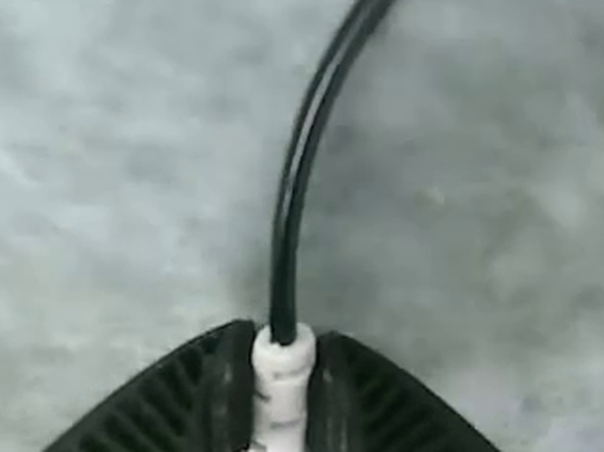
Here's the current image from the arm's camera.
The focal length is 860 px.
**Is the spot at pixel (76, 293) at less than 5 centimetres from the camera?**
nope

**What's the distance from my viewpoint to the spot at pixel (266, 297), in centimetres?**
~12.1 centimetres

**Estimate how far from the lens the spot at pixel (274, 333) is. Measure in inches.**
~4.6 inches

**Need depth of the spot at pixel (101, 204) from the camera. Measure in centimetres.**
~11.6 centimetres

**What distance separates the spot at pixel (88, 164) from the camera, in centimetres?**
~11.3 centimetres

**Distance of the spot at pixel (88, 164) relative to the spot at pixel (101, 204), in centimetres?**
~0.6 centimetres

